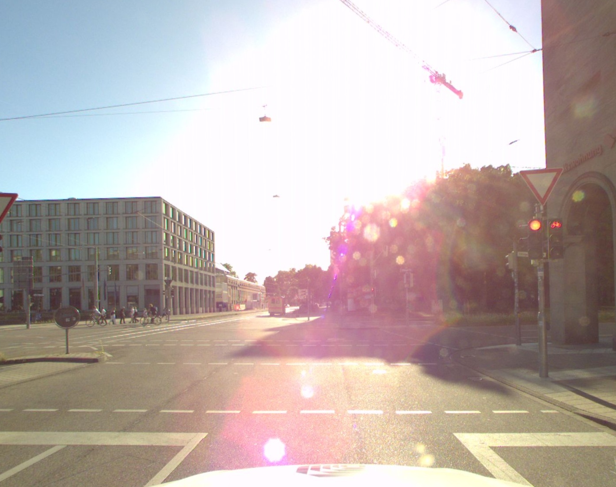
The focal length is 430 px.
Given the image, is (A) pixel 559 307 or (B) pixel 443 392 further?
(A) pixel 559 307

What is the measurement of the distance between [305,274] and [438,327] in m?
57.2

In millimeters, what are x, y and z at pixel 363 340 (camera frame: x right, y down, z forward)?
(2354, 4061, 17529)

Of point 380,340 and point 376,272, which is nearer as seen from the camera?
point 380,340

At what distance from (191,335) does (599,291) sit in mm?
17368

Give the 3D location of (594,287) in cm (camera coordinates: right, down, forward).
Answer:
(922, 142, 1327)

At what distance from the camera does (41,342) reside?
1990cm

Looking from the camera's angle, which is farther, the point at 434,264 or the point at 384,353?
the point at 434,264

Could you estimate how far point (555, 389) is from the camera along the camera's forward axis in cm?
701

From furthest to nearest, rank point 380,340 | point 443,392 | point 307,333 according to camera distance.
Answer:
1. point 307,333
2. point 380,340
3. point 443,392

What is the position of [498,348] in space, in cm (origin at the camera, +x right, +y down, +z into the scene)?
(625, 338, 1337)

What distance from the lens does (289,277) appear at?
79343mm

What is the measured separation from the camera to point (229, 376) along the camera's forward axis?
909 cm

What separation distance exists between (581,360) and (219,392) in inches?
325

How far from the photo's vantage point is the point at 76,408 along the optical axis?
249 inches

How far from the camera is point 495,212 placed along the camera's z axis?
4135 centimetres

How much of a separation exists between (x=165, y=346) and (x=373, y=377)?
10.0 metres

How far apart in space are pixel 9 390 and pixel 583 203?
1550 cm

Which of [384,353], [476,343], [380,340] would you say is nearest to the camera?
[384,353]

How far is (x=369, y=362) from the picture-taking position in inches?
440

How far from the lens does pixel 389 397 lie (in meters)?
6.79

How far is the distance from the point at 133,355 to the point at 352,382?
798cm

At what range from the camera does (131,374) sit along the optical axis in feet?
31.3
